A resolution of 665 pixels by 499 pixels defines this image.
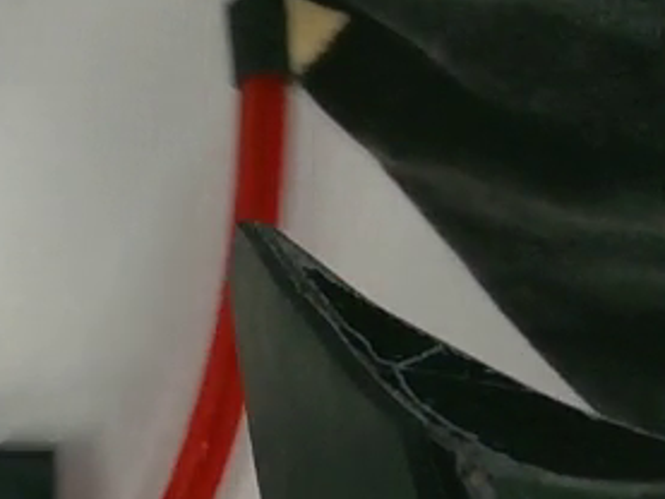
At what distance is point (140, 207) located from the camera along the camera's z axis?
28.8 centimetres

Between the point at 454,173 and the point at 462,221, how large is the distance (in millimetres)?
24

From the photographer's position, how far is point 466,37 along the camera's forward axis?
22.2 cm

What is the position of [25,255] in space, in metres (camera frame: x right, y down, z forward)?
(-0.084, 0.003, 0.278)

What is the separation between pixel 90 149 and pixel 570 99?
0.424ft

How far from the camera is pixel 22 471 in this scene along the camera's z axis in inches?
9.82

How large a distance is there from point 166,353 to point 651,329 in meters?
0.12

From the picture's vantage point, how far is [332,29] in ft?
0.86

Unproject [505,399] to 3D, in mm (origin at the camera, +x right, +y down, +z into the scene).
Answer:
(13, 12, 93)

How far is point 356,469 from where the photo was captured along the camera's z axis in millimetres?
94

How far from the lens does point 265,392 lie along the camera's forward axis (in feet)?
0.43

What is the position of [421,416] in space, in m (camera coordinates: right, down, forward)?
(0.006, 0.013, 0.086)

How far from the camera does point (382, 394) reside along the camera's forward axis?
0.09 metres

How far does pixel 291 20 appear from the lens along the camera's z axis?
27.7 cm

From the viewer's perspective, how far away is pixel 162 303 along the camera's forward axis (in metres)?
0.29

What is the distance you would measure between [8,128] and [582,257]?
0.491 feet
